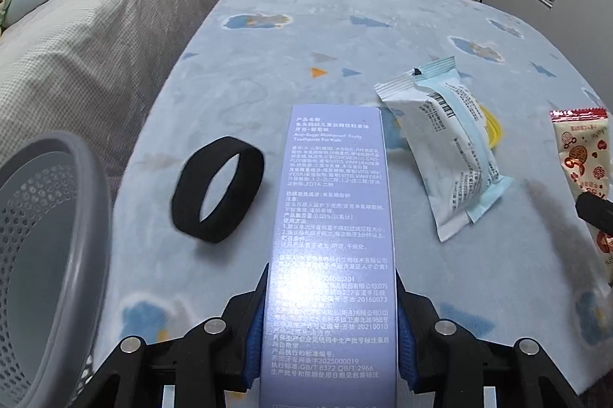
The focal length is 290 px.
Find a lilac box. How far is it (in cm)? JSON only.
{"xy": [328, 367], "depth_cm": 8.0}
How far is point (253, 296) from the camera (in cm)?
9.3
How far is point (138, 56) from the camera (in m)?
0.428
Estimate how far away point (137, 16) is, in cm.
38.2
